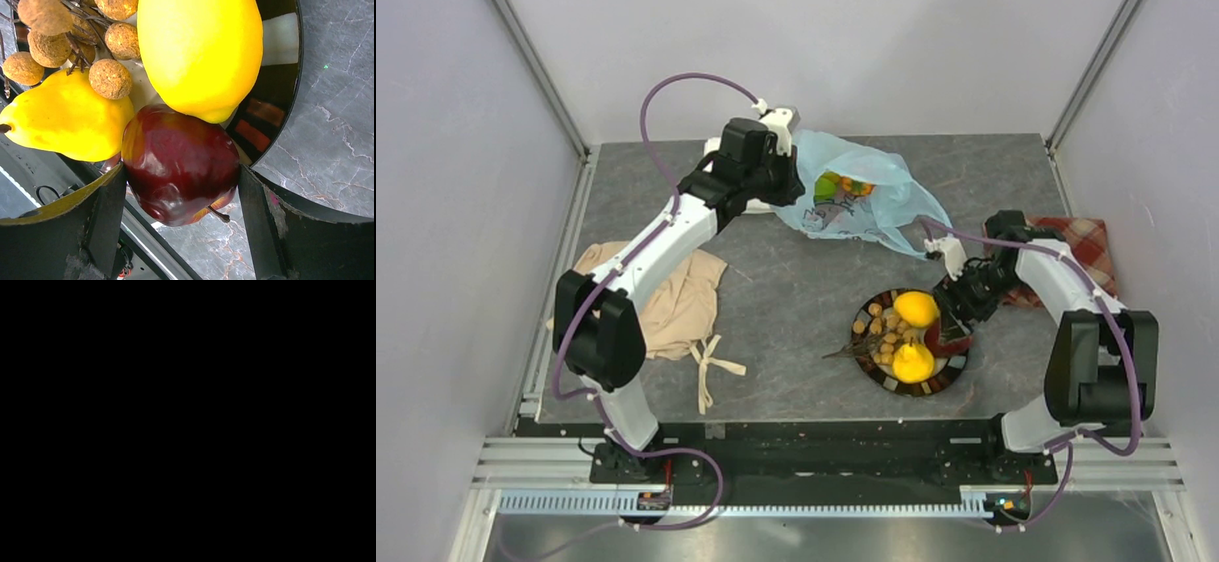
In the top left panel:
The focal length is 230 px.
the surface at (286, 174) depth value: 193 mm
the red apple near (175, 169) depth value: 123 mm
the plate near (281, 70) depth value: 138 mm
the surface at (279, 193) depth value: 97 mm
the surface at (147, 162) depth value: 127 mm
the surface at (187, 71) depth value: 109 mm
